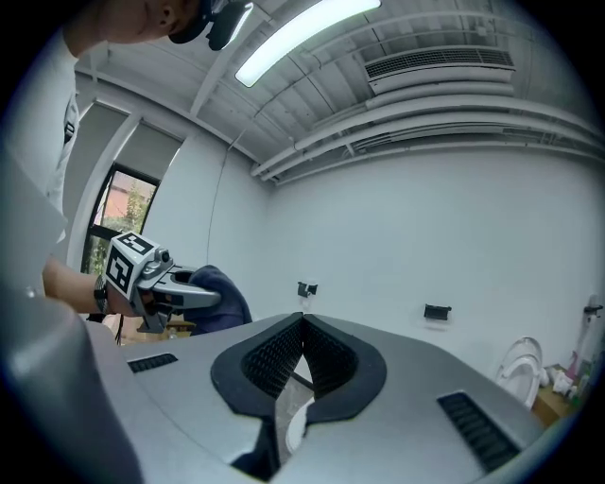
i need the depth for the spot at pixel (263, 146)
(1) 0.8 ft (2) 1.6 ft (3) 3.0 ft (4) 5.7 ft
4
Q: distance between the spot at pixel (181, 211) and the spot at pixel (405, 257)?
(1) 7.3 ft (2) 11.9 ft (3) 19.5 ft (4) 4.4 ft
1
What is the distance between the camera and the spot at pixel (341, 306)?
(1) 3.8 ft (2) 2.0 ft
1
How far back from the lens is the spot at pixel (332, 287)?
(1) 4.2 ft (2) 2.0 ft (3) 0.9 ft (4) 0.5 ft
1
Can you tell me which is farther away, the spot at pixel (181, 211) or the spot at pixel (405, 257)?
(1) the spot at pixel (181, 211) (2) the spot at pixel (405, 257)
1
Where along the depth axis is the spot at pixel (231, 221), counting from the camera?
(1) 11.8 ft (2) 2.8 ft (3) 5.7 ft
3
